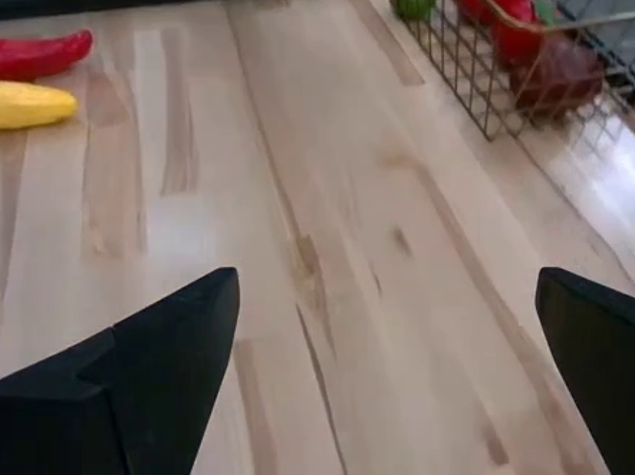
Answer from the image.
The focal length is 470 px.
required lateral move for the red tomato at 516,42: right
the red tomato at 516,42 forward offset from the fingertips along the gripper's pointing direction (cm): 36.8
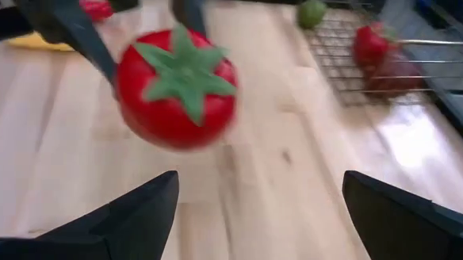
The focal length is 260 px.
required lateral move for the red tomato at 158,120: left
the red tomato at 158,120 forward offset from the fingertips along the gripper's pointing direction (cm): 2.6
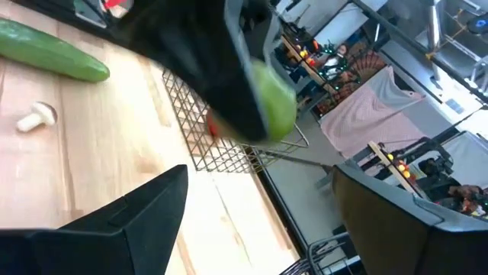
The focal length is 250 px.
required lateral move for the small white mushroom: left
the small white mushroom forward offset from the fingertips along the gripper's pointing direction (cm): 16.0
